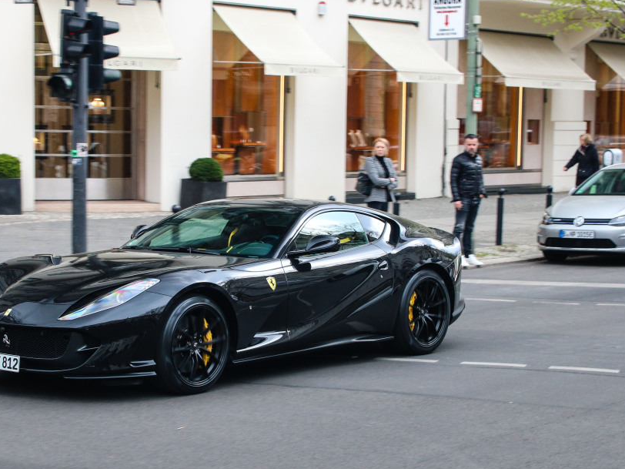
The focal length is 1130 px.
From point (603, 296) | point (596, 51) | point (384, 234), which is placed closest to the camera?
point (384, 234)

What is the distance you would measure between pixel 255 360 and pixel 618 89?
88.2 feet

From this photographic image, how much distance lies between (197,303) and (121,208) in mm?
15015

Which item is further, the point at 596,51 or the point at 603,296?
the point at 596,51

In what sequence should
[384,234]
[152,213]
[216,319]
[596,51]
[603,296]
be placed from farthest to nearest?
[596,51] → [152,213] → [603,296] → [384,234] → [216,319]

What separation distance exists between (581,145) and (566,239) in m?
7.02

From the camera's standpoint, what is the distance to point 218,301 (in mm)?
7700

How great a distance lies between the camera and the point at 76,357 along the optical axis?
7.03 meters

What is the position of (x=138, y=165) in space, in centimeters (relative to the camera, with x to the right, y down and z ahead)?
(-360, -143, 2329)

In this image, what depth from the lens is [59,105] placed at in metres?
22.2

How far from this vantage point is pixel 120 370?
715cm

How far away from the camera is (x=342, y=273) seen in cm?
868

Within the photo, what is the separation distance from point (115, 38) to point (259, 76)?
4.25 m

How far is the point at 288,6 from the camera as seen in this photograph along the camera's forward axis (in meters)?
24.3

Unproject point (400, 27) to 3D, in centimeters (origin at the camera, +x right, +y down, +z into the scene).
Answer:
(204, -482, 2675)

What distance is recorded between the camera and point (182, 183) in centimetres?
2256

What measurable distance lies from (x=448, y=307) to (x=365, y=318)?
3.59 feet

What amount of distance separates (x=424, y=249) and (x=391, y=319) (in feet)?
2.37

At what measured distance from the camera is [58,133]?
22.3m

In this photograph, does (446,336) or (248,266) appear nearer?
(248,266)

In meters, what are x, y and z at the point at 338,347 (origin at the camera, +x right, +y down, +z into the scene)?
(0.21, 0.93, 9.29)

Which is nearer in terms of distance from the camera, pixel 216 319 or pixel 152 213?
pixel 216 319

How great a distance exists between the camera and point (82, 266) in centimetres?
792
